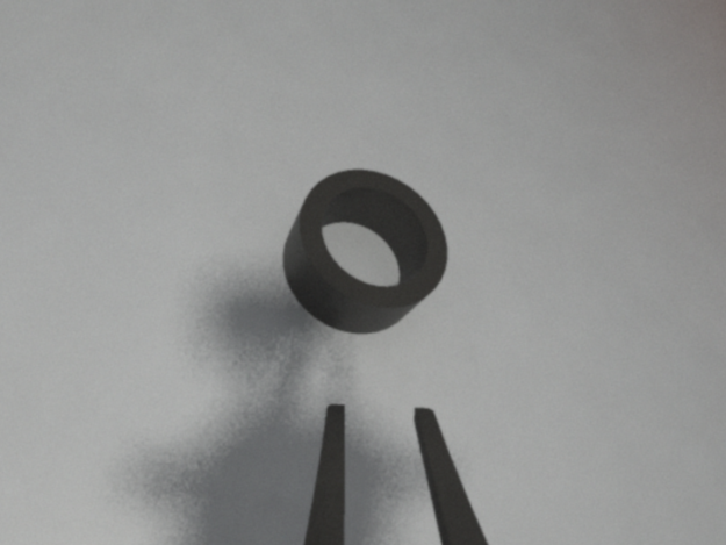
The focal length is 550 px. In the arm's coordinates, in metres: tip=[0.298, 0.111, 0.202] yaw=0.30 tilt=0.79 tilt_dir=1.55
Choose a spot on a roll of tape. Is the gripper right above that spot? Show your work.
Roll of tape: at (382, 217)
Where the gripper would land if lowered straight down: (237, 495)
Offset right in the image ≈ 0.082 m
Offset up in the image ≈ 0.199 m
Image right, in the arm's axes = (cos(yaw), sin(yaw)) = (cos(0.30), sin(0.30)) = (0.955, 0.296)
Image up, in the arm's axes = (-sin(yaw), cos(yaw)) = (-0.296, 0.955)
Move = offset right × image right + offset up × image up = 0.082 × (0.955, 0.296) + 0.199 × (-0.296, 0.955) = (0.019, 0.214) m
Goal = tip + move = (0.298, 0.111) + (0.019, 0.214) = (0.317, 0.325) m
Distance to move = √(0.019² + 0.214²) = 0.215 m
Lined up (within 0.02 m)? 0.215 ≥ 0.02, so no
